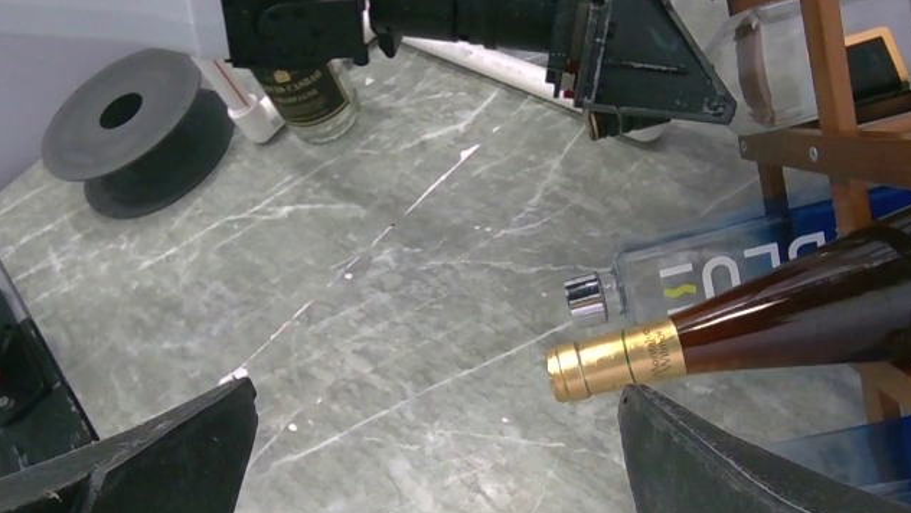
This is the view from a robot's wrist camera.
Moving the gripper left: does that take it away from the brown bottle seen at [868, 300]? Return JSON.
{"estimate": true}
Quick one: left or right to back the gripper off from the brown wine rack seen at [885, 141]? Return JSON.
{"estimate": "left"}
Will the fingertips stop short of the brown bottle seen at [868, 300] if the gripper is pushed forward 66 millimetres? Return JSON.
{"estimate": true}
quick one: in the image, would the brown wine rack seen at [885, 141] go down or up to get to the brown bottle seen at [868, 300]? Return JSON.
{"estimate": "down"}
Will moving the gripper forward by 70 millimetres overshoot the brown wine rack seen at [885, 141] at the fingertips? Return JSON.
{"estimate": false}
